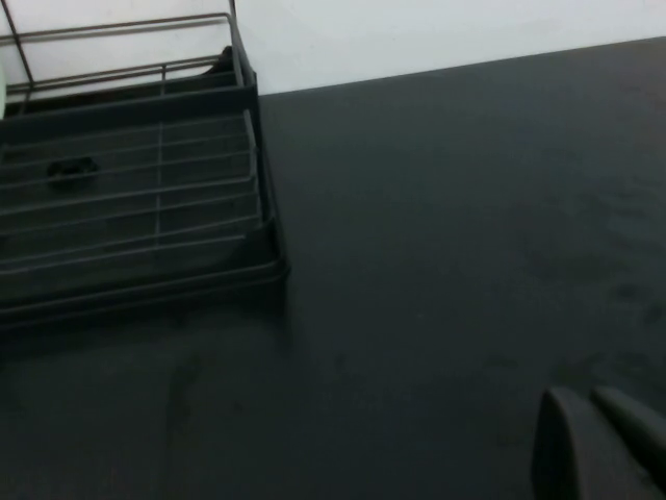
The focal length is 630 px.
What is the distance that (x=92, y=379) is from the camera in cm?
36.5

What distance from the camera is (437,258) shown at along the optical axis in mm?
435

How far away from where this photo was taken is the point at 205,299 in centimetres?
41.2

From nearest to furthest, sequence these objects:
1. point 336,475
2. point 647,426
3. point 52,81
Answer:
point 647,426
point 336,475
point 52,81

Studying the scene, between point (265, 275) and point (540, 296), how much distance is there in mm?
178

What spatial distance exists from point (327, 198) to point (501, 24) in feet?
1.054

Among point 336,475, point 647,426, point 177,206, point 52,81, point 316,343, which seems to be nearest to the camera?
point 647,426

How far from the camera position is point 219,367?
0.368 meters

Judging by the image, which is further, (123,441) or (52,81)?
(52,81)

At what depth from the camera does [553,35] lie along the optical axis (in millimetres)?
688

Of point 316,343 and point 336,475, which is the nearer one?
point 336,475

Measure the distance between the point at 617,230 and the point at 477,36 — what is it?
1.023ft

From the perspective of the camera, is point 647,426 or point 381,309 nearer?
point 647,426

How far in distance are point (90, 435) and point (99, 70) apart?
1.377 feet

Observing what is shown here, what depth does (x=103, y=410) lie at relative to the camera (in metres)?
0.348

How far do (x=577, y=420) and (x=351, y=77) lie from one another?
0.611 metres

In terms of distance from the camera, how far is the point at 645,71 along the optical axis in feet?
2.107

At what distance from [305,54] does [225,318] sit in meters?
0.352

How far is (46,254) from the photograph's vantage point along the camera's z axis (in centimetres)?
43.2

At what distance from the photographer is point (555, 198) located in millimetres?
484

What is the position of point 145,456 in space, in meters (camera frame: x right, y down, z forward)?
(-0.095, 0.099, 0.325)

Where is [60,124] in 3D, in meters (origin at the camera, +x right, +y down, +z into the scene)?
(-0.138, -0.071, 0.326)

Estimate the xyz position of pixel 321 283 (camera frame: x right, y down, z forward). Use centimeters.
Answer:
(-0.6, 1.3, 42.0)
